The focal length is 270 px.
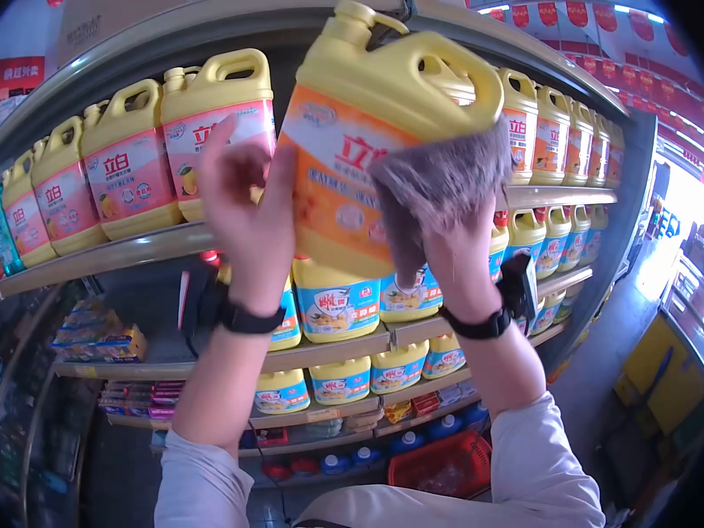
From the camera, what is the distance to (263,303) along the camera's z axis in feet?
0.728

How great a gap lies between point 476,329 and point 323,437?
818 millimetres

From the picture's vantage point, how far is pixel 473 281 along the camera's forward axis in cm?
20.1

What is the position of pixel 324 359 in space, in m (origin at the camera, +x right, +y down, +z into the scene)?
(-0.057, 0.204, 0.549)

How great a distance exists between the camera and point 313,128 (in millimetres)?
170

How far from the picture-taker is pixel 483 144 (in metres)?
0.144

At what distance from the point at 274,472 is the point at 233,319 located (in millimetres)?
1127

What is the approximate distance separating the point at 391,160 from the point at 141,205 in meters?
0.332

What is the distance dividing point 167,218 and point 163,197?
0.031 m

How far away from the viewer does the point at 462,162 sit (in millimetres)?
147

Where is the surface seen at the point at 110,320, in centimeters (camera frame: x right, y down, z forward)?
(-58.5, 14.0, 45.0)

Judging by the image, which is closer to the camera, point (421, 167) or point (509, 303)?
point (421, 167)

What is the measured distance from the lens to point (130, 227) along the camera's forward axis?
0.968 feet

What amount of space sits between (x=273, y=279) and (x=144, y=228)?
0.255 metres

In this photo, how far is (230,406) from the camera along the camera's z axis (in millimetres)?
232

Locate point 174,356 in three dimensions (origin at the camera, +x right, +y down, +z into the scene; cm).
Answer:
(-37.4, 20.0, 46.1)

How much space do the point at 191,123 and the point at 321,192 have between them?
0.667 ft

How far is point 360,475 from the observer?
1.072m

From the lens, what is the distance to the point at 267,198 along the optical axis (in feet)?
0.614
